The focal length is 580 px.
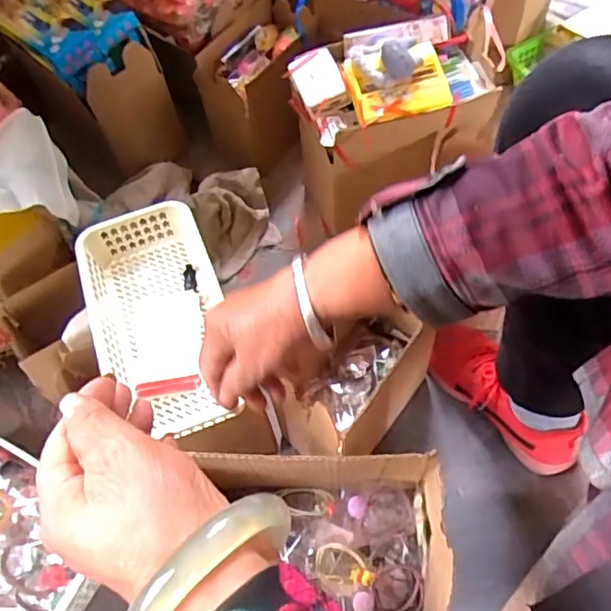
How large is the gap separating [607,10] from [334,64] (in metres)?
0.57

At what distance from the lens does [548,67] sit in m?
0.41

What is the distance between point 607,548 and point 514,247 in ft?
0.53

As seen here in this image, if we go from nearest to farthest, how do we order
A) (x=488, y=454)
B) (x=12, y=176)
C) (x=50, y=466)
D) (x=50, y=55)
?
(x=50, y=466)
(x=12, y=176)
(x=488, y=454)
(x=50, y=55)

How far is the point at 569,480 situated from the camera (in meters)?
0.68

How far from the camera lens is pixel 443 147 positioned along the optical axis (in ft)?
2.51

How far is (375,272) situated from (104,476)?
7.87 inches

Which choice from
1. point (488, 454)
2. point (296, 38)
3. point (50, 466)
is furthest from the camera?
point (296, 38)

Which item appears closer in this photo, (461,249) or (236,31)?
(461,249)

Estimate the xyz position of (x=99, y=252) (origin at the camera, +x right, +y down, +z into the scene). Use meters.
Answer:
(-0.236, -0.061, 0.661)

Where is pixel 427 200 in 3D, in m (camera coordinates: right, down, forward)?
(0.073, -0.063, 0.346)

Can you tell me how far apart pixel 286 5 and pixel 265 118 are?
0.22 meters

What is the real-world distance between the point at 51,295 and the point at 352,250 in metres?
0.48

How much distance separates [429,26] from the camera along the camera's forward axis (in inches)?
29.30

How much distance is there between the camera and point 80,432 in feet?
0.78

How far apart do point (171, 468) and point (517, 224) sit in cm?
22.6

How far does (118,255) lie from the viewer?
2.195ft

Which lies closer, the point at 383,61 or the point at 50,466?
the point at 50,466

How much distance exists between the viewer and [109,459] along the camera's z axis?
0.22 meters

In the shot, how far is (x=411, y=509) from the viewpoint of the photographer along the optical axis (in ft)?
1.93

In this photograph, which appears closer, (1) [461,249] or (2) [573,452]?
(1) [461,249]

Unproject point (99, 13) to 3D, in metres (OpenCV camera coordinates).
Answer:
(-0.302, -0.427, 0.846)

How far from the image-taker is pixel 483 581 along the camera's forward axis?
63.1 cm
